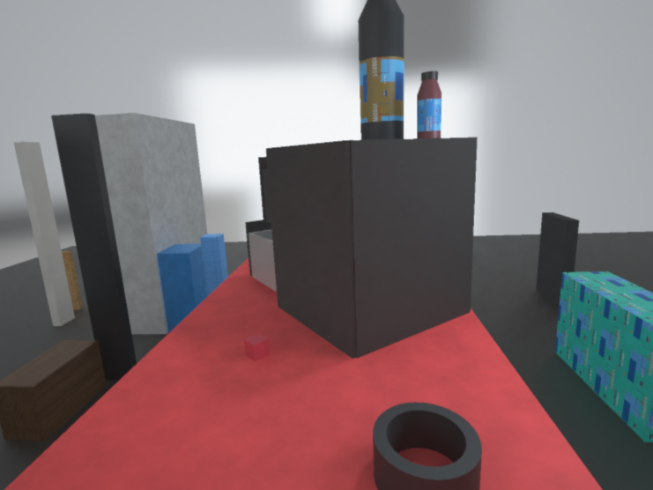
The camera depth at the spot at (108, 252) is 76.4 in.
The depth of the bottle at (429, 107) is 26.3 in.
The camera sees the spot at (352, 459) at a depth of 16.2 in.
Measured from the camera, the farther of the spot at (385, 108) and the spot at (153, 128) is the spot at (153, 128).
Checking the spot at (277, 283) against the spot at (548, 427), the one with less depth is the spot at (548, 427).
